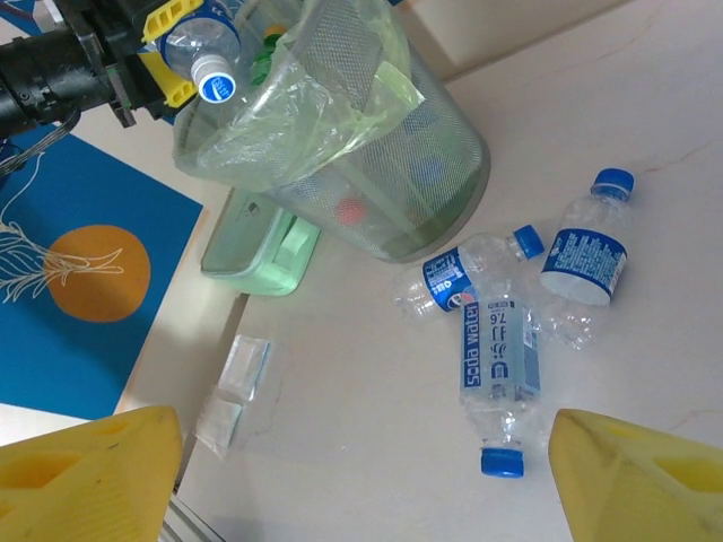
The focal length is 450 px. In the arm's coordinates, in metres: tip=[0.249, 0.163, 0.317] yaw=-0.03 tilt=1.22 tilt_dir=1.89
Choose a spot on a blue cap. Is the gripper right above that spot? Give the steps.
Blue cap: pixel (531, 243)
Where the gripper would land: (697, 534)
Offset right in the image ≈ -0.040 m
Offset up in the image ≈ 0.235 m
Image right, in the arm's axes = (cos(yaw), sin(yaw)) = (cos(-0.03), sin(-0.03)) = (1.000, -0.030)
Image up, in the arm's axes = (-sin(yaw), cos(yaw)) = (0.030, 1.000)
Move = offset right × image right + offset up × image up = -0.040 × (1.000, -0.030) + 0.235 × (0.030, 1.000) = (-0.033, 0.236) m
Target = tip + move = (0.249, 0.163) + (-0.033, 0.236) = (0.216, 0.399) m
Length of the move = √((-0.033)² + 0.236²) = 0.238 m
Lined up (within 0.02 m)? 0.238 ≥ 0.02, so no
